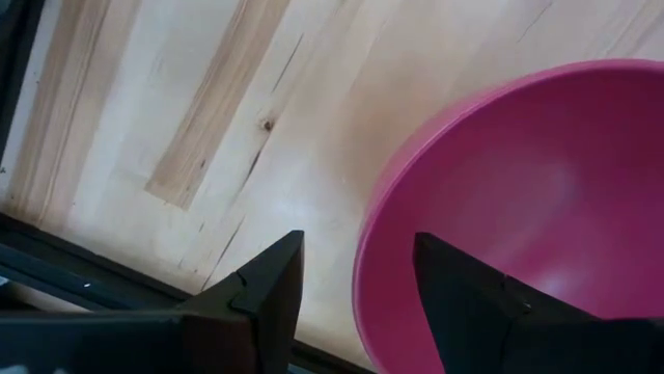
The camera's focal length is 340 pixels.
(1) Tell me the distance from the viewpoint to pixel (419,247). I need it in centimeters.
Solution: about 10.1 centimeters
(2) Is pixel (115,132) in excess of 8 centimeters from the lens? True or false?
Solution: true
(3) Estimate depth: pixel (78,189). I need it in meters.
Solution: about 0.177 meters
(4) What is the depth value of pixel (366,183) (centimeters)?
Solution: about 18.1 centimeters
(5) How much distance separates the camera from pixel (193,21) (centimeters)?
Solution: about 15.1 centimeters
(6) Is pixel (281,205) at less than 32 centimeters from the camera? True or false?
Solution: true
